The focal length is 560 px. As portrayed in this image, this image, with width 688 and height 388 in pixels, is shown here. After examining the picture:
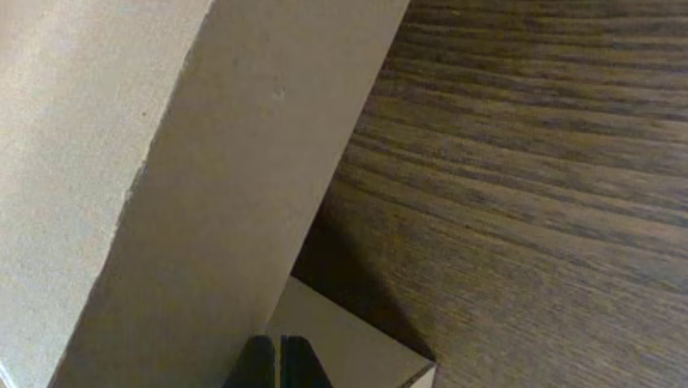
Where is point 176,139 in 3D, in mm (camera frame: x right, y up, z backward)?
(-23, 8, -75)

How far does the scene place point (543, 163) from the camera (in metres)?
0.137

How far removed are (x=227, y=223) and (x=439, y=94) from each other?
3.28 inches

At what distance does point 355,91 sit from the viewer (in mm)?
97

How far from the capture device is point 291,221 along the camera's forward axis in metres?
0.096

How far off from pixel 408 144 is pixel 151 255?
0.098 metres

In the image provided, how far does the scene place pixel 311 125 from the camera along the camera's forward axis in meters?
0.092

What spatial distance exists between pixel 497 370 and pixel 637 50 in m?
0.090

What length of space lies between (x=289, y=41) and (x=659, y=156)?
8.4cm

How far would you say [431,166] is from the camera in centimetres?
15.8

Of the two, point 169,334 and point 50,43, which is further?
point 50,43

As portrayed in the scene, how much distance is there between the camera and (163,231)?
78 mm

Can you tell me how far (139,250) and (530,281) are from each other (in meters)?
0.105

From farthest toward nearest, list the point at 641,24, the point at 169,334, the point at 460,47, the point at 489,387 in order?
the point at 489,387
the point at 460,47
the point at 641,24
the point at 169,334

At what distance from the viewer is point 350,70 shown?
94 mm

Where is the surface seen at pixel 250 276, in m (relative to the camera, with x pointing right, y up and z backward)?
(-0.016, -0.014, -0.093)

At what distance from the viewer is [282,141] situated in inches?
3.50

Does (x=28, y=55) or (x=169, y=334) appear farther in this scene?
(x=28, y=55)

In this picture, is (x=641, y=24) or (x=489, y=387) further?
(x=489, y=387)

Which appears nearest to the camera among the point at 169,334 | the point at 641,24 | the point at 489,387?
the point at 169,334

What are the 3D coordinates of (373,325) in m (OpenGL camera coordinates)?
(0.009, -0.043, -0.188)

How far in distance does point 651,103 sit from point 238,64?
0.088m

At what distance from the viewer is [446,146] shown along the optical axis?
153mm
